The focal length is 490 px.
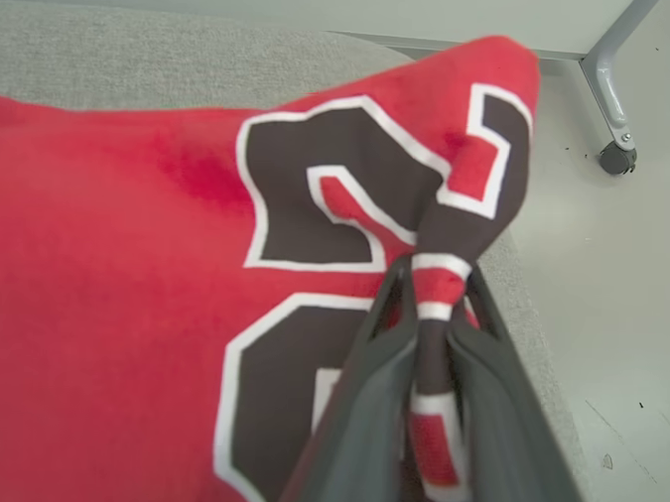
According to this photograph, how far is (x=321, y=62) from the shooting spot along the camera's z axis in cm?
31.1

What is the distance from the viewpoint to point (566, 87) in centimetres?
94.8

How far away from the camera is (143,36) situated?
279mm

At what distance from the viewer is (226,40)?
29.8 centimetres

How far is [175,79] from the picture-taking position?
266 millimetres

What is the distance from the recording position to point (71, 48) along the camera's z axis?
0.260 metres

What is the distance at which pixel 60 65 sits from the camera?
25.1cm
